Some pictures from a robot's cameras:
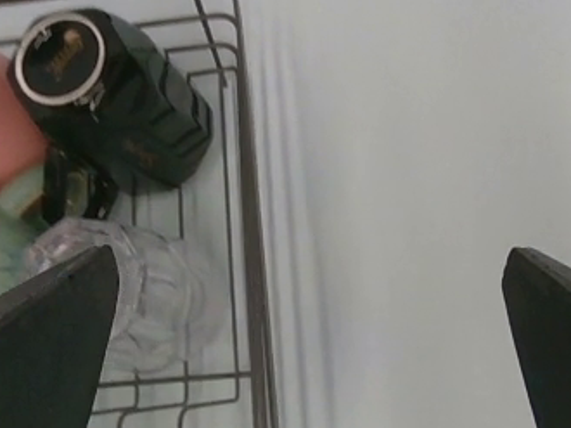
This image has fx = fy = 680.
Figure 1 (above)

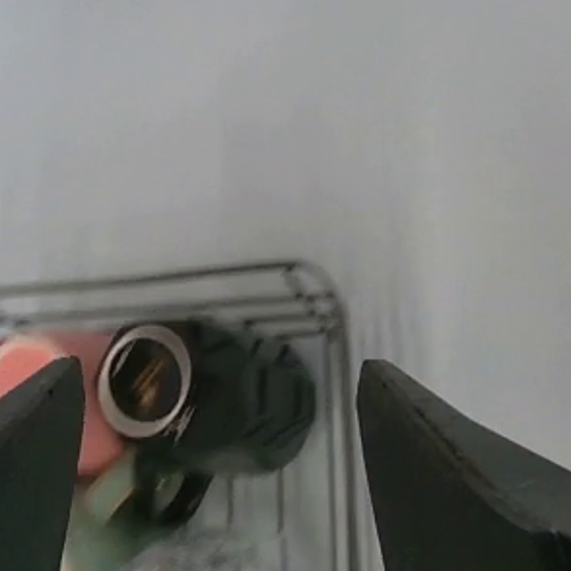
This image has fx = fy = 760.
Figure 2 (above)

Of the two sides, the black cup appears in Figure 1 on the left.
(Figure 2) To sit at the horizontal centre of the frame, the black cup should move right.
